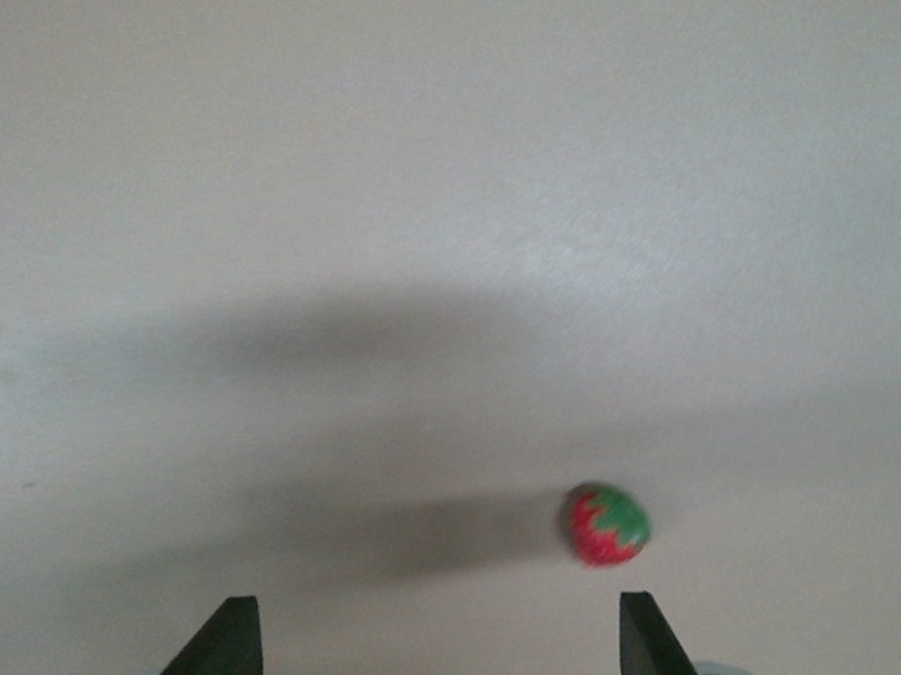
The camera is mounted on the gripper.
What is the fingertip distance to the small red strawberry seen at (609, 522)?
103 mm.
